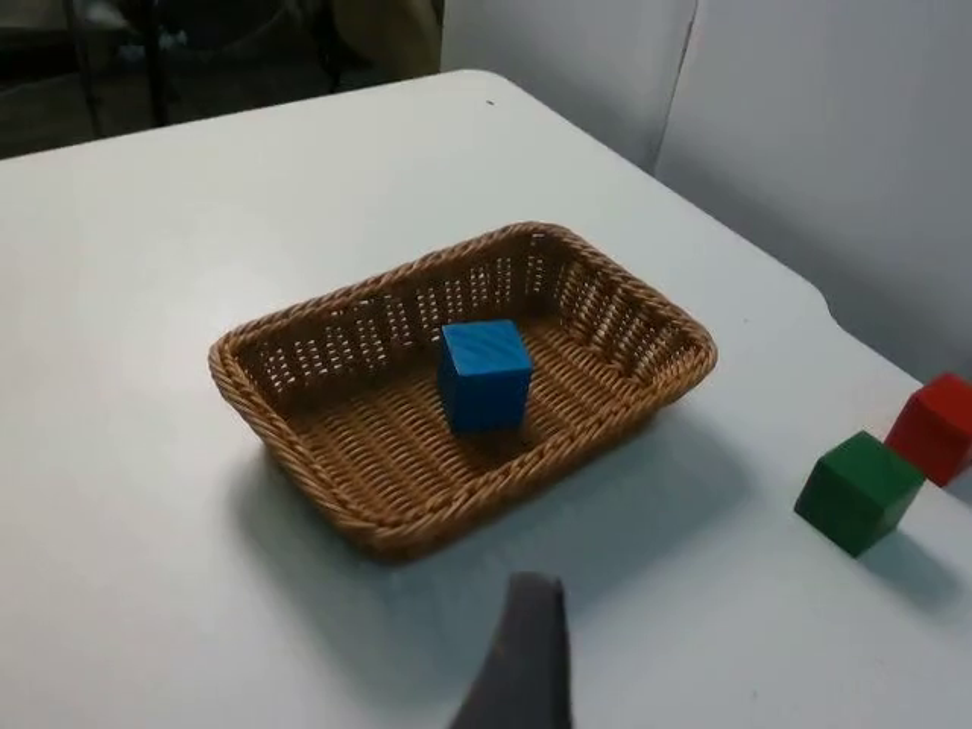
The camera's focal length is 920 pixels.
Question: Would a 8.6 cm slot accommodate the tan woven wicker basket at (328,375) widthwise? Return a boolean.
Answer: False

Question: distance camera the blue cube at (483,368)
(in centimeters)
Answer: 57.8 cm

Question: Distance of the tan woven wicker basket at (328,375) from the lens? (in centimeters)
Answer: 62.4 cm

